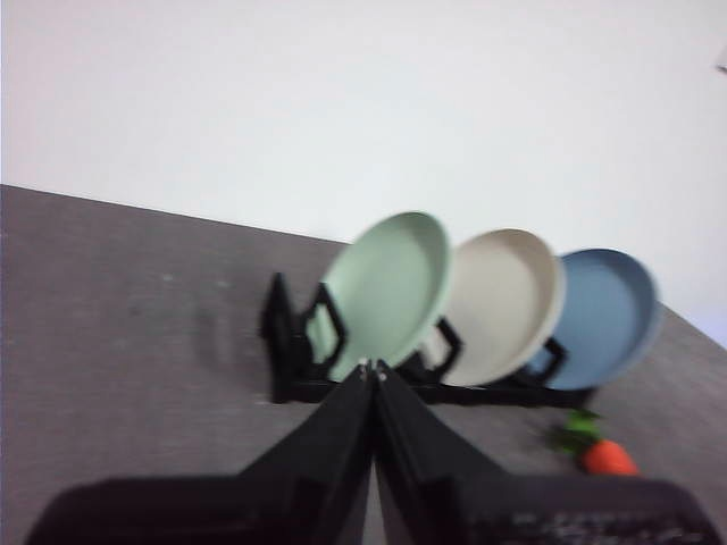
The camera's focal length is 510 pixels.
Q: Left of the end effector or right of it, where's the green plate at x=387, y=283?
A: Right
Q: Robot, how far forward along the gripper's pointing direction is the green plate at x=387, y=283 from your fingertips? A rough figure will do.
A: 42cm
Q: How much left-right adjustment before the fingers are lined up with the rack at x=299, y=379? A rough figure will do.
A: 7cm to the left
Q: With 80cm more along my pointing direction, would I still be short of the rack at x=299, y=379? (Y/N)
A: N
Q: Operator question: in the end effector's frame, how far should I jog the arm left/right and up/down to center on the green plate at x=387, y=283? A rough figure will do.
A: 2cm to the right, 14cm down
